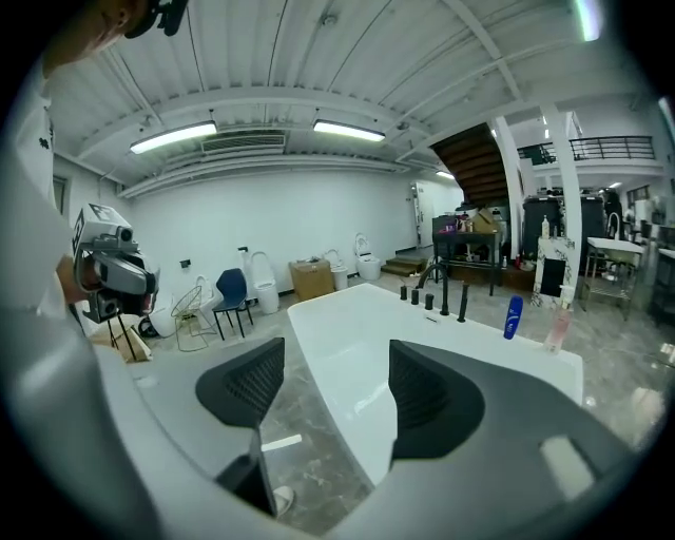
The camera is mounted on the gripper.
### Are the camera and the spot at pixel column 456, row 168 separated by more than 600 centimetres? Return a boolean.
False

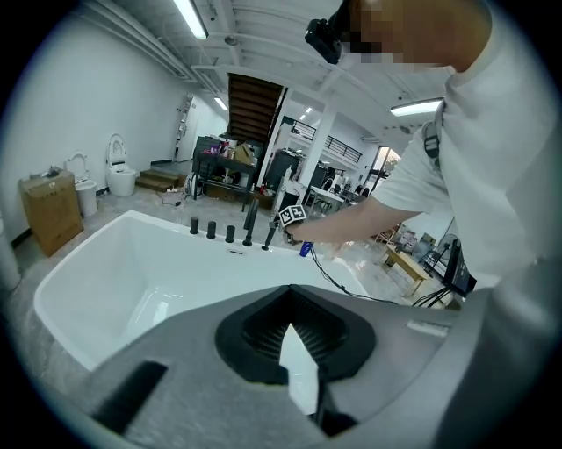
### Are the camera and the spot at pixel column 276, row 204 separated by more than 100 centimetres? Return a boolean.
True

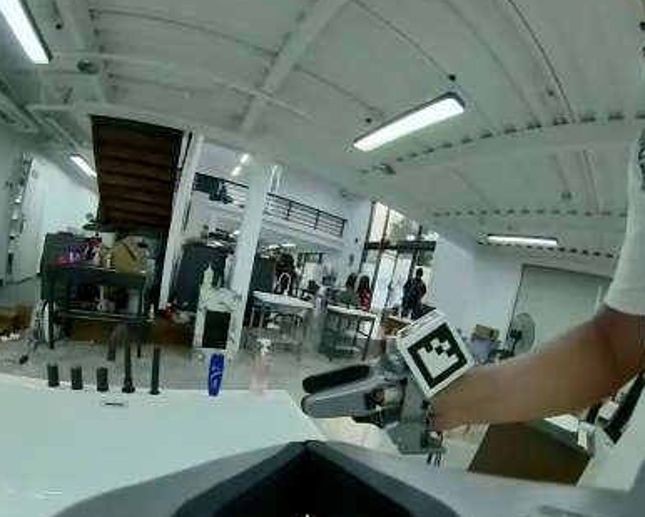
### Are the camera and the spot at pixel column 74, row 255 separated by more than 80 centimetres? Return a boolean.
True

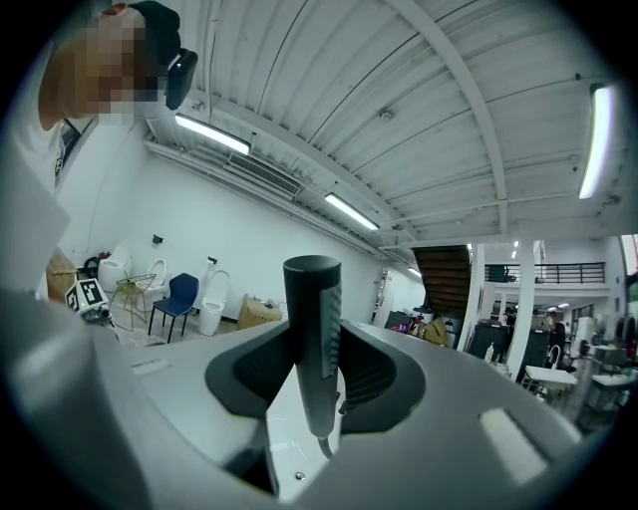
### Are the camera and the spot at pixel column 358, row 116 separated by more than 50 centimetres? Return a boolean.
True

